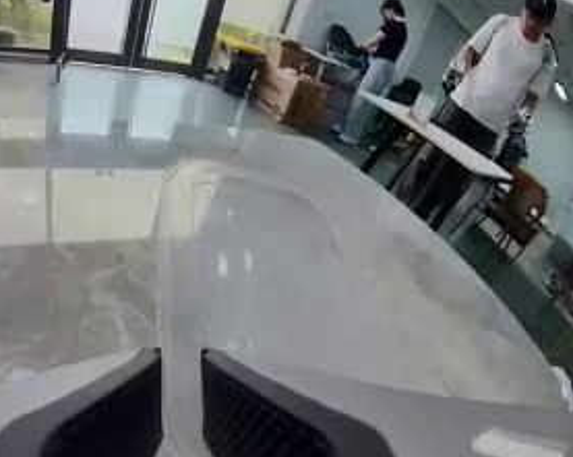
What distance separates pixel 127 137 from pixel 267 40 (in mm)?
3447

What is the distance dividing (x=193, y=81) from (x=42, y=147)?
323.6 centimetres

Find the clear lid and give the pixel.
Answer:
(274, 261)

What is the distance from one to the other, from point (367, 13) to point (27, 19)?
151.05 inches

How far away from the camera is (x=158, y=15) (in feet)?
8.089

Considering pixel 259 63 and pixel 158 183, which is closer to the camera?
pixel 158 183

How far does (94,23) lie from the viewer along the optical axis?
7.044 feet

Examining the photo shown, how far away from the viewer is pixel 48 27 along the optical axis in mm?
1897

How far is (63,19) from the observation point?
1.886 metres

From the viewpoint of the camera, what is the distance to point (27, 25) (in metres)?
1.774

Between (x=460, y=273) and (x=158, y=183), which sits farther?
(x=460, y=273)

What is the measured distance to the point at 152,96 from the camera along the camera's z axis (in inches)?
91.62

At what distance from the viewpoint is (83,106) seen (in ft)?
5.715

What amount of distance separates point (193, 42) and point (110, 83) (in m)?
1.138

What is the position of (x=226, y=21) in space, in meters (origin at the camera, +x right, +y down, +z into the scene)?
(-0.520, -2.245, 2.932)

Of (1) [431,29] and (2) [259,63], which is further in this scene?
(1) [431,29]

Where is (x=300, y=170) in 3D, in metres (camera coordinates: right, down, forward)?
(0.026, -0.094, 0.518)

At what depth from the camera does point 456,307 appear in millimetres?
416
